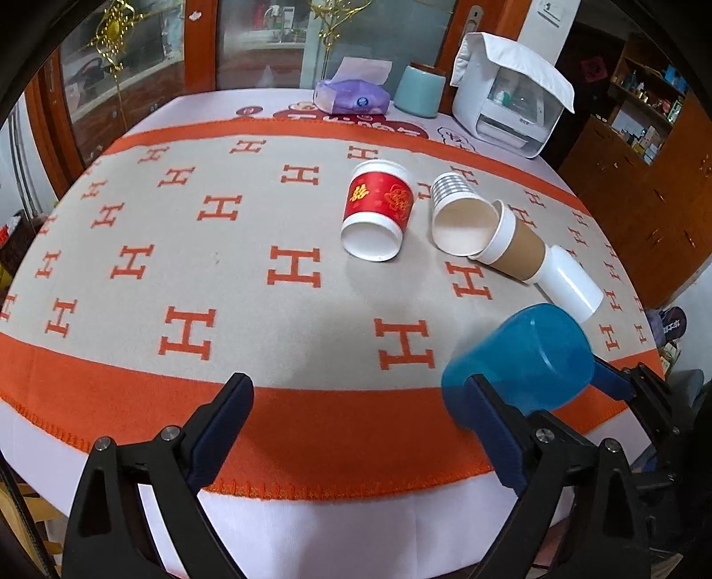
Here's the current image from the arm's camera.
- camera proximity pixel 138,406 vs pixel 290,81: pixel 138,406
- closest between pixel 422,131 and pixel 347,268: pixel 347,268
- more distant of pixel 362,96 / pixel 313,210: pixel 362,96
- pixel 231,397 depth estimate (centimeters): 9
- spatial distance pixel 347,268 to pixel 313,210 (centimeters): 8
